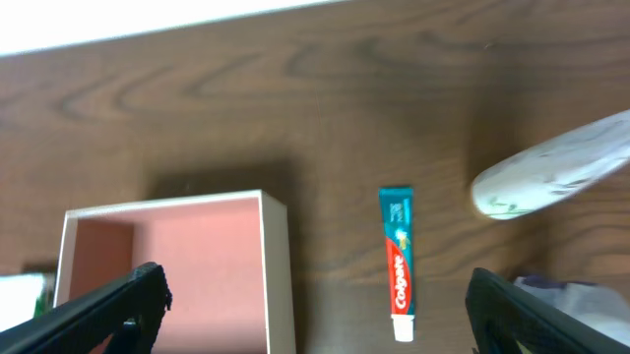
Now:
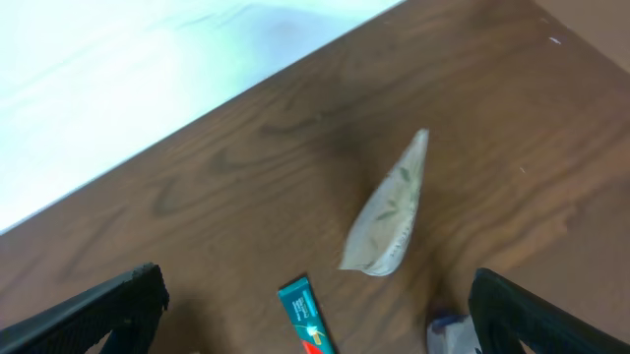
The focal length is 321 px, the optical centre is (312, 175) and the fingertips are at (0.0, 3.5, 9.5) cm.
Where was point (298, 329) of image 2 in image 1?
[387, 228]
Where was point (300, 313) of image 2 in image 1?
[395, 215]
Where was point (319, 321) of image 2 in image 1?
[410, 230]
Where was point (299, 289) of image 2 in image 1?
[402, 196]
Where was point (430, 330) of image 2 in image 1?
[519, 283]
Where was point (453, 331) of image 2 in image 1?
[577, 289]
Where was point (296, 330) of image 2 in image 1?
[385, 228]
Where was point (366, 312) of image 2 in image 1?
[455, 243]
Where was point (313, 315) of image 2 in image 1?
[407, 222]
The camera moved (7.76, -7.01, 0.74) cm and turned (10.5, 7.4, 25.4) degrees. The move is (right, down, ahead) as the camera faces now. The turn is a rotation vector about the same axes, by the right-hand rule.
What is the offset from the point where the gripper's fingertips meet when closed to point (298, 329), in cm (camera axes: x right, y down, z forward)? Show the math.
Same point in image 1: (387, 228)
Lens distortion: small
Without the rotation = (387, 228) rotated by (-10.5, -7.4, -25.4) degrees = (376, 257)
Parallax in x = 376 − 298 = 78 px
Pixels from centre = 376 − 312 = 64 px
Depth = (focal length × move right − pixels from centre × move ahead) / parallax = (321 × 7.76 − 64 × 0.74) / 78 = (2490.96 − 47.36) / 78 = 2443.6 / 78 = 31.3 cm
Right of the camera ≈ -1.3 cm
Down from the camera ≈ 15.2 cm
Offset = (right, down, depth) − fingertips = (-1.3, 15.2, 31.3) − (0.0, 3.5, 9.5) = (-1.3, 11.7, 21.8) cm
Between the fingers? no
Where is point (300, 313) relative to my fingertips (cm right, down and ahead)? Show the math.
Same point in image 1: (395, 215)
Lens distortion: small
Without the rotation = (395, 215) rotated by (-10.5, -7.4, -25.4) degrees = (377, 242)
Parallax in x = 377 − 300 = 77 px
Pixels from centre = 377 − 312 = 65 px
Depth = (focal length × move right − pixels from centre × move ahead) / parallax = (321 × 7.76 − 65 × 0.74) / 77 = (2490.96 − 48.1) / 77 = 2442.86 / 77 = 31.7 cm
Right of the camera = (x − centre x) × depth / focal length = (300 − 312) × 31.7 / 321 = -1.2 cm
Down from the camera = (y − centre y) × depth / focal length = (313 − 175) × 31.7 / 321 = 13.6 cm
Offset = (right, down, depth) − fingertips = (-1.2, 13.6, 31.7) − (0.0, 3.5, 9.5) = (-1.2, 10.1, 22.2) cm
Between the fingers? no
